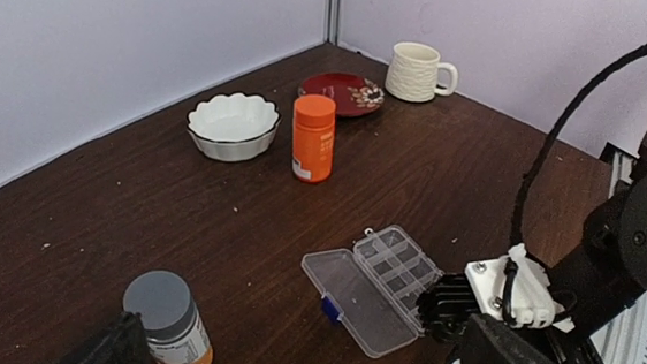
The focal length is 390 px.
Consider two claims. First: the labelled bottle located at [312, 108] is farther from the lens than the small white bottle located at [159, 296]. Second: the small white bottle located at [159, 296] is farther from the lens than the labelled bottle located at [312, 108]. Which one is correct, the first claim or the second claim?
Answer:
The first claim
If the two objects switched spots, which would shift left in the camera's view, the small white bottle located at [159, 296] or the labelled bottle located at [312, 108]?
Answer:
The labelled bottle
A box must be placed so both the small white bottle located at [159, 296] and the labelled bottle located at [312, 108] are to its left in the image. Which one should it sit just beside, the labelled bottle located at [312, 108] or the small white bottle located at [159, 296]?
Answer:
The labelled bottle
